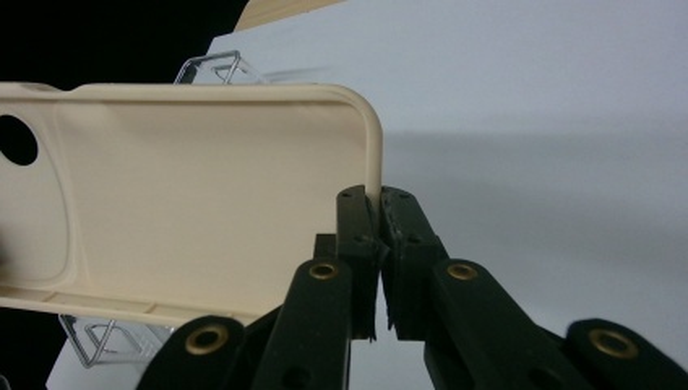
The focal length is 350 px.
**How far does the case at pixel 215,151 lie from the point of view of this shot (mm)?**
roughly 142 millimeters

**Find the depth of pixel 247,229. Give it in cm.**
roughly 15.3 centimeters

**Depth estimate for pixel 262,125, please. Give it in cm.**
roughly 13.2 centimeters

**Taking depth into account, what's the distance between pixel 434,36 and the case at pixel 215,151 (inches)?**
roughly 7.8 inches

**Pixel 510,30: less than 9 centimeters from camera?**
no

